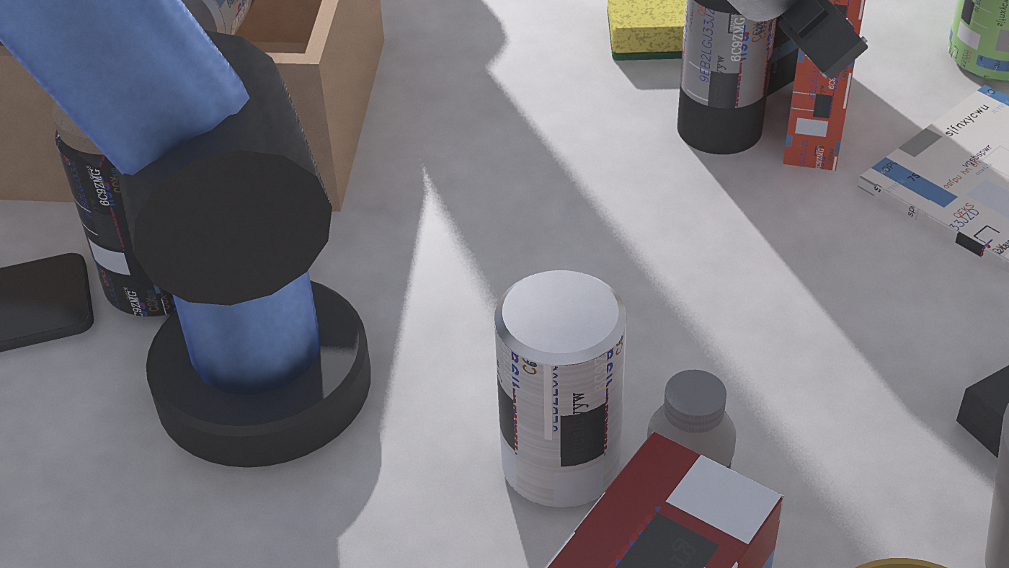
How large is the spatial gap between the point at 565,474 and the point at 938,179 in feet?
1.197

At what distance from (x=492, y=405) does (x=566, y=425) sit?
11.3 centimetres

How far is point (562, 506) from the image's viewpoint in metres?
0.757

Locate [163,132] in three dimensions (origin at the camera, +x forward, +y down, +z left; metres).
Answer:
(0.646, -0.070, 0.157)

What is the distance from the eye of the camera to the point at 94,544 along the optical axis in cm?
75.5

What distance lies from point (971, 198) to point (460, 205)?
335 mm

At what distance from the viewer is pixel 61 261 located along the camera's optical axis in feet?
2.966

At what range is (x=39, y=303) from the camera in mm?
877

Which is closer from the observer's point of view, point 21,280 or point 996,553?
point 996,553

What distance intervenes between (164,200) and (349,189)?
31.2cm

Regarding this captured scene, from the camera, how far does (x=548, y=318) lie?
2.282 ft

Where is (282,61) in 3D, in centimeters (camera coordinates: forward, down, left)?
(86.2, -13.6, 13.6)

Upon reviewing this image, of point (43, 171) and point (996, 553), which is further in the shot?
point (43, 171)

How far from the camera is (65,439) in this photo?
2.651 feet

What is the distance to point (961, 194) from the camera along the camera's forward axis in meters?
0.922

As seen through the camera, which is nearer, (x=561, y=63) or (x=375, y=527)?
(x=375, y=527)

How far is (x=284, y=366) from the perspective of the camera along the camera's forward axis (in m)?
0.776
